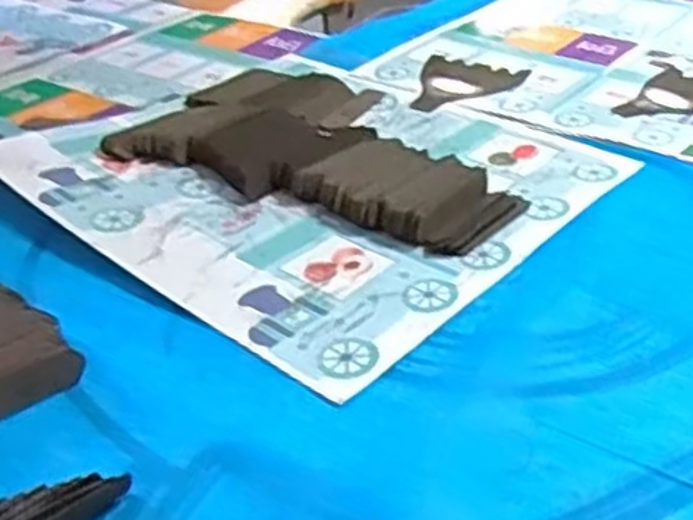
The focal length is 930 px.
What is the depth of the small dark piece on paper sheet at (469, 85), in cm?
99.8
